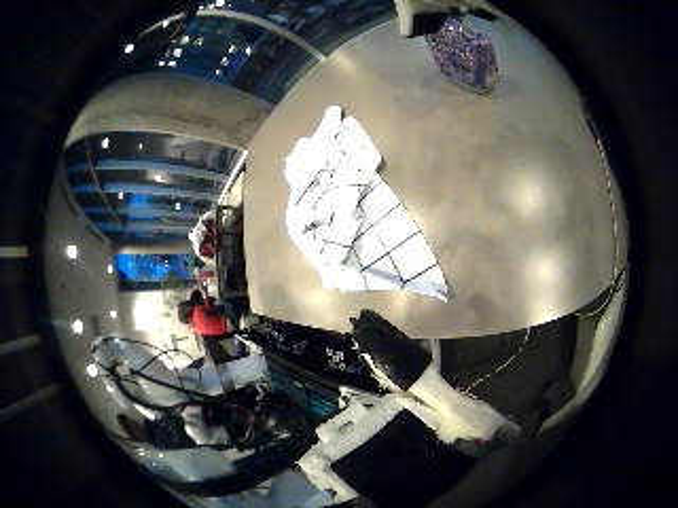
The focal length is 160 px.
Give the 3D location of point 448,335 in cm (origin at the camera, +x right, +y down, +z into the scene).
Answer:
(16.0, 12.5, 18.7)

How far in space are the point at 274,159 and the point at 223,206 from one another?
123.7 centimetres

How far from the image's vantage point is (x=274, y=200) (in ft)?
1.67

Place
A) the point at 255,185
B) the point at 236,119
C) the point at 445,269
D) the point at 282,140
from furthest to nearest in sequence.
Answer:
the point at 236,119 → the point at 255,185 → the point at 282,140 → the point at 445,269

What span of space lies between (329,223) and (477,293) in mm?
260

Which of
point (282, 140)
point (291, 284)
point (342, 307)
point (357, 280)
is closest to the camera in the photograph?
point (357, 280)

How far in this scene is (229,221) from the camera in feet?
7.12

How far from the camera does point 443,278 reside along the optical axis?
0.637ft

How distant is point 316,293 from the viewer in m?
0.36

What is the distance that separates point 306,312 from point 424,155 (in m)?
0.41

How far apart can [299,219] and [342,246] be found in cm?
12.0

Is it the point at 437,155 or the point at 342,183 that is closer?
the point at 437,155

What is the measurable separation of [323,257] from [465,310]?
0.24 metres

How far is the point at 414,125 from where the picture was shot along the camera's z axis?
0.22m

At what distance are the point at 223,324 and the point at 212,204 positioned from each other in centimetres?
325.4

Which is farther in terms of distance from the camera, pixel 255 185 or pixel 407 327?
pixel 255 185

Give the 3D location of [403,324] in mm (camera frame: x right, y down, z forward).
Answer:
(104, 121, 232)

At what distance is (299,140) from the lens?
390mm

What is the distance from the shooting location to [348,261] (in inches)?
11.93

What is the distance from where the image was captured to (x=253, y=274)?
608mm

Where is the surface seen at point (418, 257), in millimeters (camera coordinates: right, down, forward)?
(118, 11, 222)

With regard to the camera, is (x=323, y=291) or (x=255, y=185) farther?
(x=255, y=185)

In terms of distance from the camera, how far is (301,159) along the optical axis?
14.83 inches
